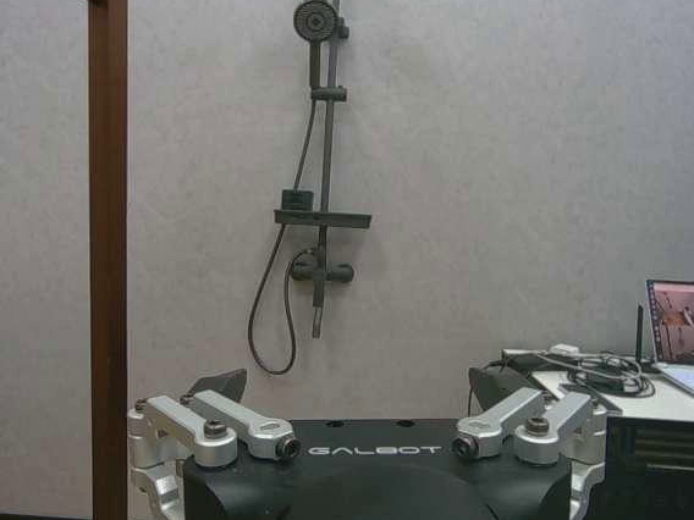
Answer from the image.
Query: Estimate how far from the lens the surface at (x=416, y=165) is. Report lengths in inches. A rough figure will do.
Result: About 58 inches
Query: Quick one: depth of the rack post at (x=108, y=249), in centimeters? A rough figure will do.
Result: About 69 centimeters
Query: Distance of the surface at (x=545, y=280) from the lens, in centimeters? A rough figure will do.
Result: About 149 centimeters
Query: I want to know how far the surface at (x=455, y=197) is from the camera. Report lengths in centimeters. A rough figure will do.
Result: About 148 centimeters
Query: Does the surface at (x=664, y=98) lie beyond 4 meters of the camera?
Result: No
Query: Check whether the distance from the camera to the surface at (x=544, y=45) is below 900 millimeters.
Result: No
